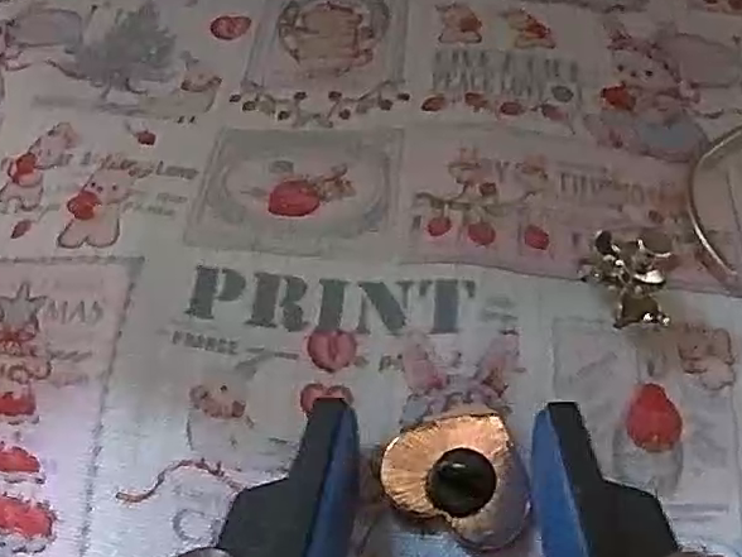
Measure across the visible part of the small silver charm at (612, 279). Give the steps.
Physical size: about 1.7 cm
Opposite edges: (581, 277), (666, 283)
Apparent size = sqrt((666 - 581)^2 + (283 - 277)^2) = 85 px
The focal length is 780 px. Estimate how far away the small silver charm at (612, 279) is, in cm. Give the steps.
Distance = focal length * physical size / apparent size = 780 * 1.7 / 85 = 15.6 cm
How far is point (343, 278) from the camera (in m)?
0.146
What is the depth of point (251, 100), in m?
0.172
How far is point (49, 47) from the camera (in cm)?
18.4
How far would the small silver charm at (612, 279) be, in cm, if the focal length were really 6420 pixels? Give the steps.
Distance = focal length * physical size / apparent size = 6420 * 1.7 / 85 = 128.4 cm
